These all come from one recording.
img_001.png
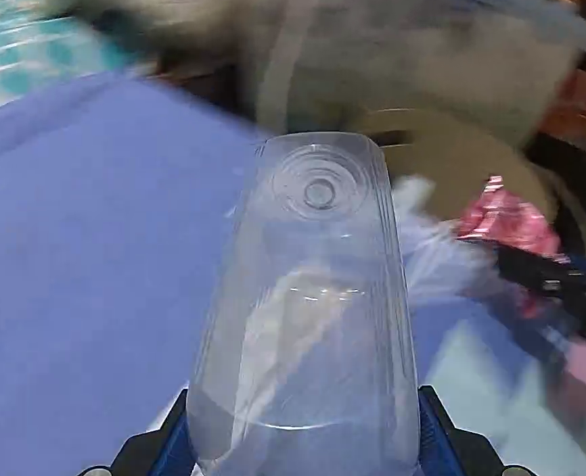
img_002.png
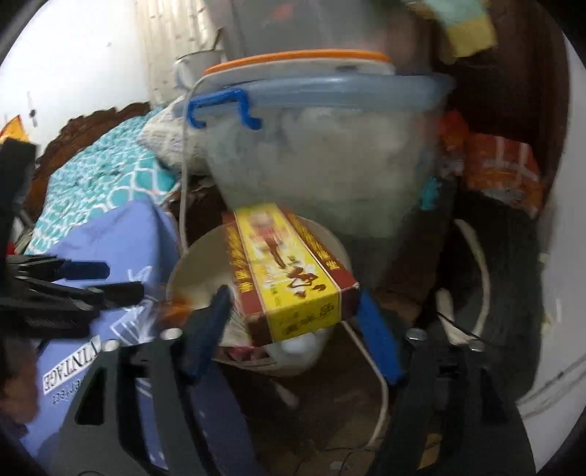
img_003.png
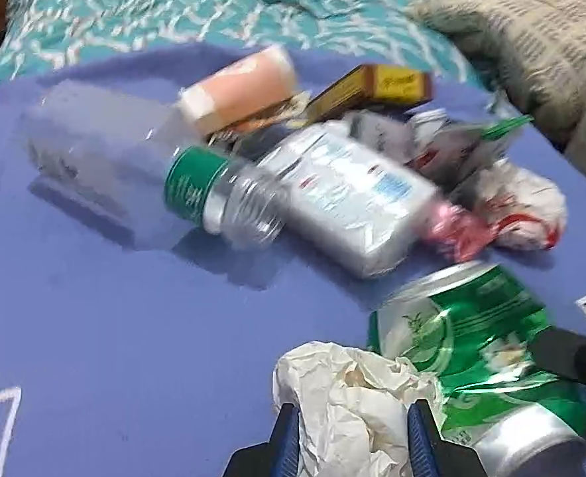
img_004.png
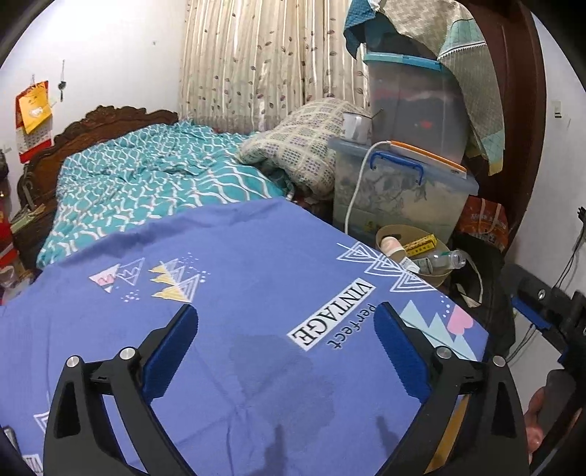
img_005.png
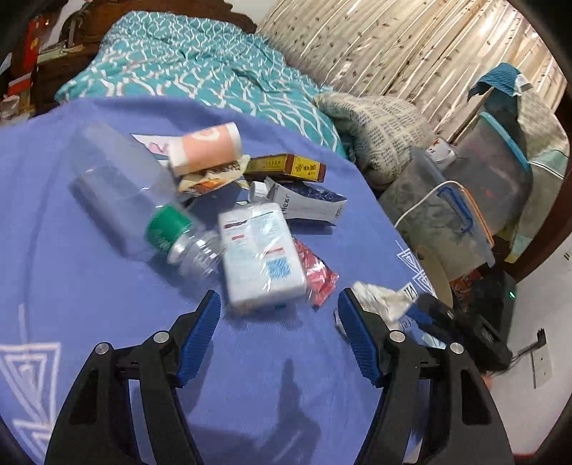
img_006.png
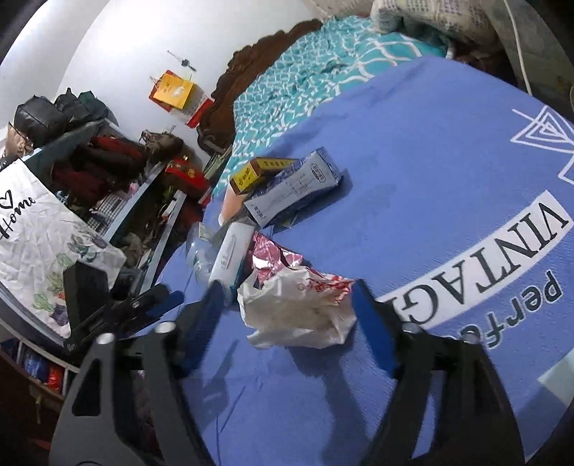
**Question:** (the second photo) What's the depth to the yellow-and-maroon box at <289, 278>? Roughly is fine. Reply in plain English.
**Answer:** The camera is separated from the yellow-and-maroon box at <289, 278> by 115 millimetres.

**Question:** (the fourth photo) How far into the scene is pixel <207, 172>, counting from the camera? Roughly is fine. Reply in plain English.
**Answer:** Seen from the camera, pixel <207, 172> lies at a depth of 866 millimetres.

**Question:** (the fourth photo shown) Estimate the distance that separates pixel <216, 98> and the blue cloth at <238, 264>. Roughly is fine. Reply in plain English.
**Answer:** distance from pixel <216, 98> to the blue cloth at <238, 264> is roughly 1788 millimetres

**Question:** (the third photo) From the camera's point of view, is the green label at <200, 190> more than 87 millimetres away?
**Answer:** yes

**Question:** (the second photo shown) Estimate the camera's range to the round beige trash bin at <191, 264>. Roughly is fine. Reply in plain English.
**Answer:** The camera sees the round beige trash bin at <191, 264> at a depth of 278 millimetres.

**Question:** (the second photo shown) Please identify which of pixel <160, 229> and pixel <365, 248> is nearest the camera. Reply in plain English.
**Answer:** Of pixel <160, 229> and pixel <365, 248>, nearest the camera position is pixel <365, 248>.

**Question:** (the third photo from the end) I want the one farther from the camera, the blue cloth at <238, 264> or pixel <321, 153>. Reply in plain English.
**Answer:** Given the blue cloth at <238, 264> and pixel <321, 153>, the farther one from the lens is pixel <321, 153>.

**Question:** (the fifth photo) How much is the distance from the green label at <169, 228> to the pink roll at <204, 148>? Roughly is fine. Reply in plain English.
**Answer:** The green label at <169, 228> and the pink roll at <204, 148> are 117 millimetres apart.

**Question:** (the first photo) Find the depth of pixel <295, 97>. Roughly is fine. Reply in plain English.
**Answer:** Along the camera's viewing axis, pixel <295, 97> is 530 millimetres out.

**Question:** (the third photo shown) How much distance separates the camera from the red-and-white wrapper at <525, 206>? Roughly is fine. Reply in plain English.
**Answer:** Measured from the camera, the red-and-white wrapper at <525, 206> is 248 millimetres away.

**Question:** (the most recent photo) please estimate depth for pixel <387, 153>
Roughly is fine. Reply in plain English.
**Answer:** The range from the camera to pixel <387, 153> is 220 millimetres.

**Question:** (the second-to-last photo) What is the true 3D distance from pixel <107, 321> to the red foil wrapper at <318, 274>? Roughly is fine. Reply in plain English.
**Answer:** The distance of pixel <107, 321> from the red foil wrapper at <318, 274> is about 207 millimetres.

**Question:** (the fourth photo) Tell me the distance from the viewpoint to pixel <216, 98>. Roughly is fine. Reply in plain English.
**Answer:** The distance between the lens and pixel <216, 98> is 1532 millimetres.

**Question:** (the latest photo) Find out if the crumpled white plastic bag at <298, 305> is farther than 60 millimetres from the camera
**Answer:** yes

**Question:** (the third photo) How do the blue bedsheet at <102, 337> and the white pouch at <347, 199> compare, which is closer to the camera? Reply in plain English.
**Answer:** Looking at the blue bedsheet at <102, 337> and the white pouch at <347, 199>, what sits nearer the lens is the blue bedsheet.

